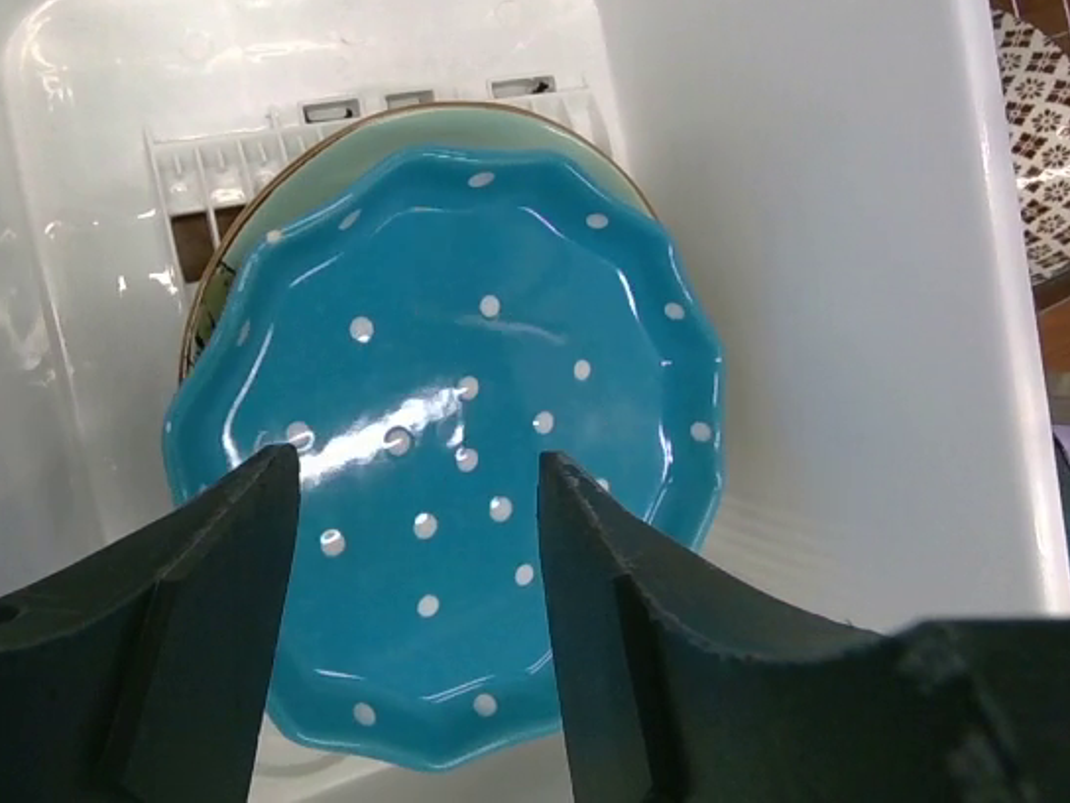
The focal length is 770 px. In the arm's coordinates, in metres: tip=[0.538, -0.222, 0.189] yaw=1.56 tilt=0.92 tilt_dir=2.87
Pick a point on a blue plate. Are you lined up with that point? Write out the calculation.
Blue plate: at (471, 315)
Spot straight below the gripper: (341, 429)
Offset right in the picture ≈ 0.040 m
Offset up in the picture ≈ 0.034 m
Picture right, in the arm's axes = (cos(yaw), sin(yaw)) = (cos(1.56), sin(1.56)) = (0.011, 1.000)
Picture up, in the arm's axes = (-sin(yaw), cos(yaw)) = (-1.000, 0.011)
Move = offset right × picture right + offset up × picture up = 0.040 × (0.011, 1.000) + 0.034 × (-1.000, 0.011) = (-0.034, 0.040) m
Target = tip + move = (0.538, -0.222) + (-0.034, 0.040) = (0.504, -0.182) m
Distance to move = √((-0.034)² + 0.040²) = 0.052 m
Lined up (within 0.02 m)? 0.052 ≥ 0.02, so no
